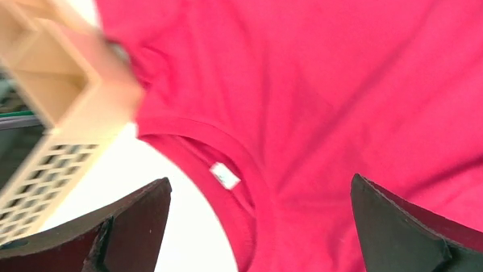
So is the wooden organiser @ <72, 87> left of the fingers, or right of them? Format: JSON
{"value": "left"}
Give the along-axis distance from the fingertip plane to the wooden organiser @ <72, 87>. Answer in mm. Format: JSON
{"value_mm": 194}
